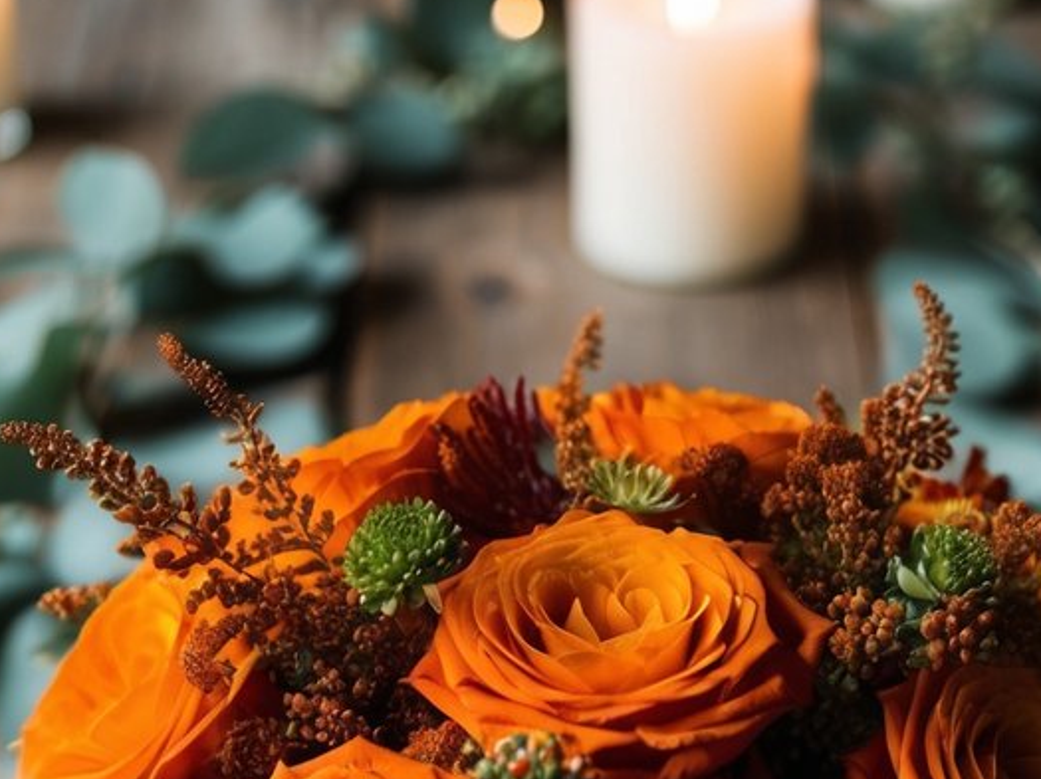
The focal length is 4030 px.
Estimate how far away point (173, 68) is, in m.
1.606
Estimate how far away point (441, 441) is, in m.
0.899
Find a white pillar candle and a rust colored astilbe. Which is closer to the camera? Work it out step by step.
White pillar candle: pixel (689, 110), depth ≈ 141.2 cm
Rust colored astilbe: pixel (256, 583), depth ≈ 85.9 cm
Compare the depths: 85.9 < 141.2
Closer: rust colored astilbe
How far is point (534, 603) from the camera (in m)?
0.843
